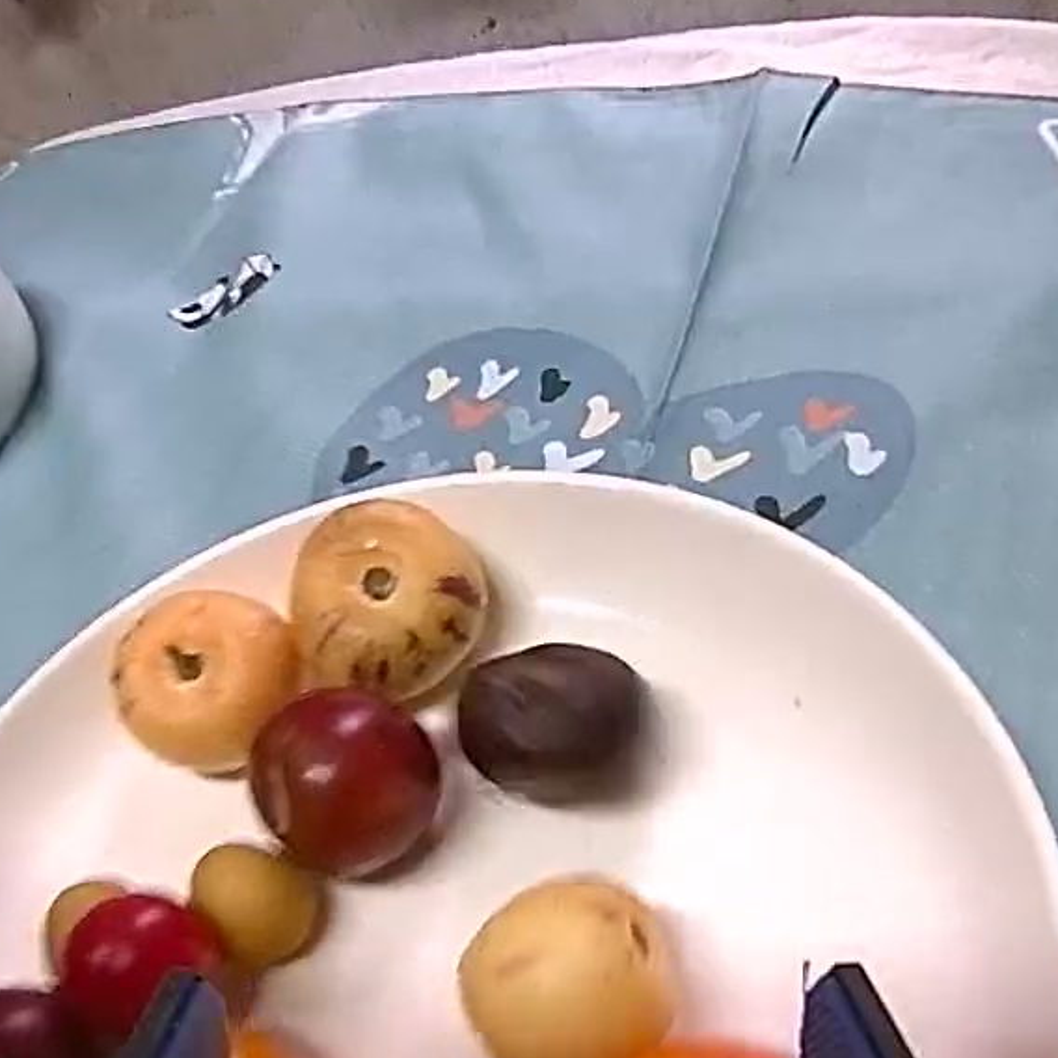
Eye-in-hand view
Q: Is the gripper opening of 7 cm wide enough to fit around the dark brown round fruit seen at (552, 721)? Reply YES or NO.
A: YES
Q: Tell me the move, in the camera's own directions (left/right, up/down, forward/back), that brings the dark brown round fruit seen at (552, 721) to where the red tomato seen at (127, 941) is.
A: 8.1 cm to the left, 4.2 cm down, 2.3 cm back
